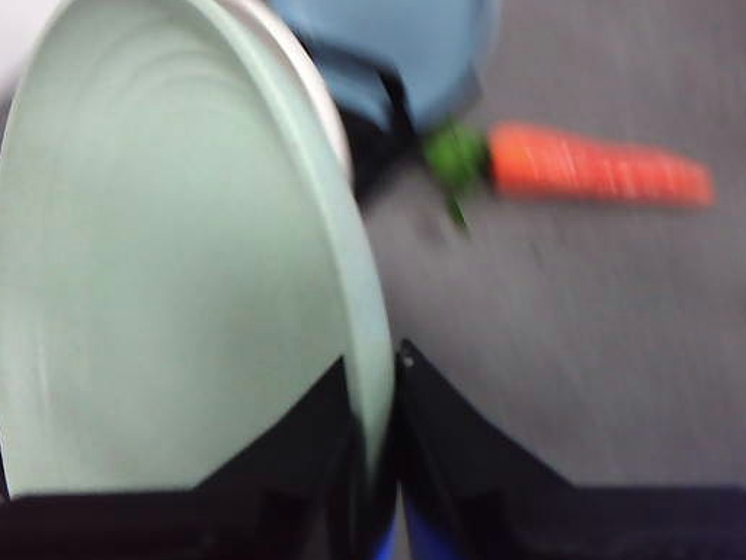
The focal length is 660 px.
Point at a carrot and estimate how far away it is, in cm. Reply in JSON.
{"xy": [537, 162], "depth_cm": 43.7}
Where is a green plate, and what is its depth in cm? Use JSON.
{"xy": [182, 264], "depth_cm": 18.0}
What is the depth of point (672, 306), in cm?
39.9
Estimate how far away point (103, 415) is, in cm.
20.6
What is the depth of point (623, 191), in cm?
43.9
